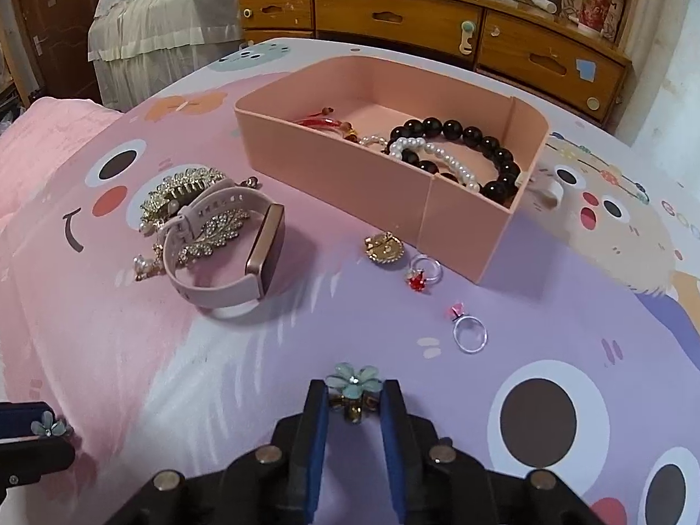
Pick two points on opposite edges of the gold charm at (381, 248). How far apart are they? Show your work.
Physical size ≈ 2.0 cm
Edge pixels: (365, 254), (401, 242)
Size in pixels = sqrt((401 - 365)^2 + (254 - 242)^2) = 38 px
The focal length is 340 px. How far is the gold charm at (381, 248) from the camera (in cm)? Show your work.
Distance = focal length * physical size / size in pixels = 340 * 2.0 / 38 = 17.9 cm
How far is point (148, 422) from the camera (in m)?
0.124
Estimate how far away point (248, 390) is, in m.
0.133
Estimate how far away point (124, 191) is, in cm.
20.9
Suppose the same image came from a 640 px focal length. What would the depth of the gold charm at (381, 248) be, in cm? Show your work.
Distance = focal length * physical size / size in pixels = 640 * 2.0 / 38 = 33.7 cm
